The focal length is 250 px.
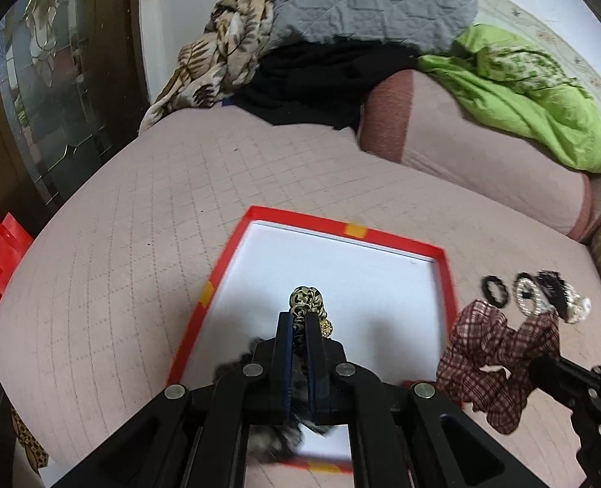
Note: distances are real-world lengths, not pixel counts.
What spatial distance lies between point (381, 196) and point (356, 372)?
38.3 cm

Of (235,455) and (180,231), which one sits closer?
(235,455)

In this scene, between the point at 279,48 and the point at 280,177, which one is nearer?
the point at 280,177

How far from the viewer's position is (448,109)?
443 millimetres

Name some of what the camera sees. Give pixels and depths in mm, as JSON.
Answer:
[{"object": "red-rimmed tray", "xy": [388, 236], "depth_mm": 310}, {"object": "leopard-print scrunchie", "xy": [306, 301], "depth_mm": 130}]

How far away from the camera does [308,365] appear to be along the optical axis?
8.4 cm

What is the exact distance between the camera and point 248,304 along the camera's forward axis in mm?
252

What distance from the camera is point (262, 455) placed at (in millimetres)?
125

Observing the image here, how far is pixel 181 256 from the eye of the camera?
29.2 cm

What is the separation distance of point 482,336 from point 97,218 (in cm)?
51.7

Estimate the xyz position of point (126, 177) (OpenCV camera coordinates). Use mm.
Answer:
(-343, -136, 405)

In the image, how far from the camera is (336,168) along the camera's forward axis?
45.6 centimetres

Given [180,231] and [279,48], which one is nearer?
[180,231]

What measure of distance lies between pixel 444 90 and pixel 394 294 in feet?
1.673

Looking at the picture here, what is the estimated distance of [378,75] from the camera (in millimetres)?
473

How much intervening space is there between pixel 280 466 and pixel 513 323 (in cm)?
35.8

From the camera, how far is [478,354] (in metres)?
0.122

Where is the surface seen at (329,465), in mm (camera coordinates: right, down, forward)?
(23, 177, 143)
